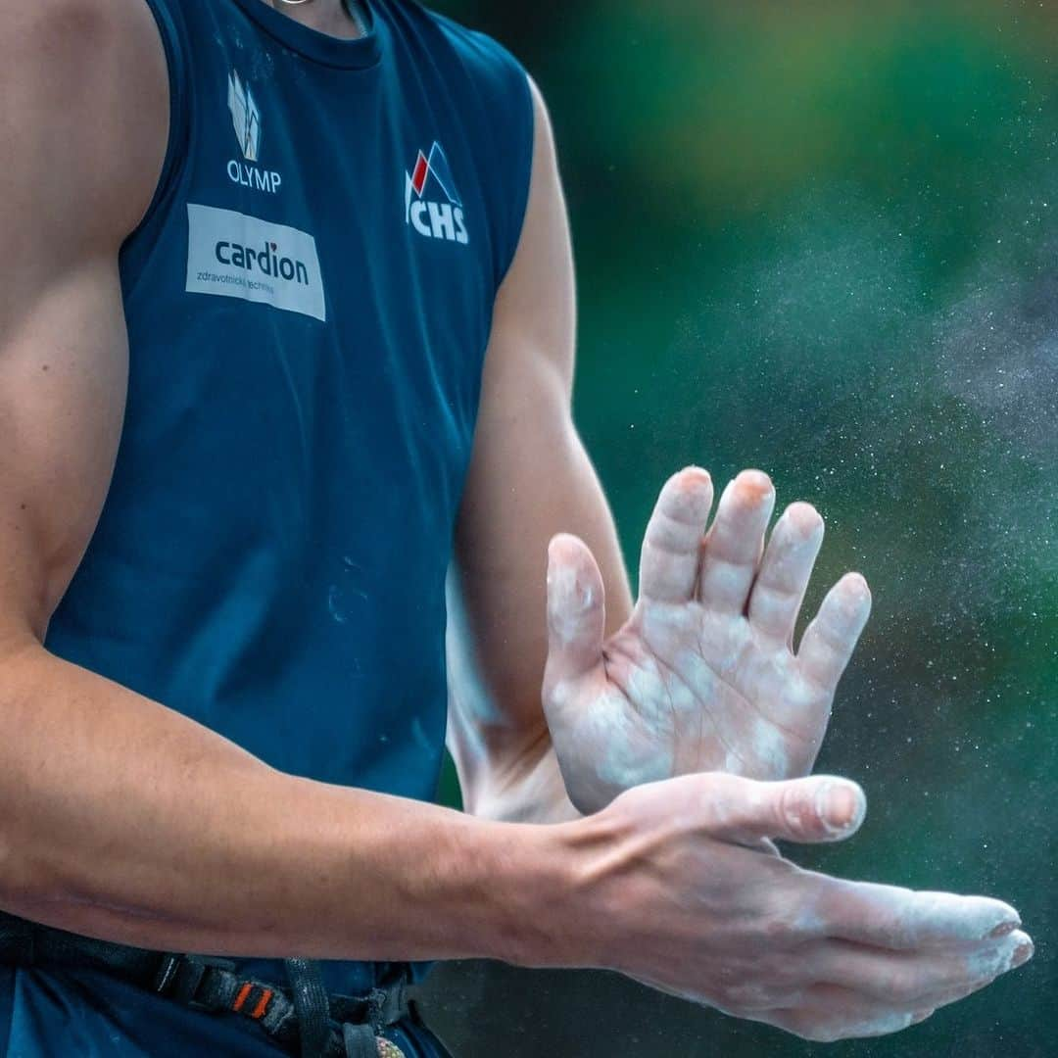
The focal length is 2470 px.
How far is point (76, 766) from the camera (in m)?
1.186
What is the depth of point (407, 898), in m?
1.211
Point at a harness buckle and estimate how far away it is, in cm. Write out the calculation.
Pixel: (187, 978)
Edges: (153, 987), (234, 965)
Span in the image = √((234 − 153)² + (987 − 965)²) = 84 px
Actual span ≈ 4.5 cm
Depth = focal length × actual span ÷ span in the image = 2470 × 4.5 ÷ 84 = 132.3 cm
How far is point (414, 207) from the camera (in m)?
1.532
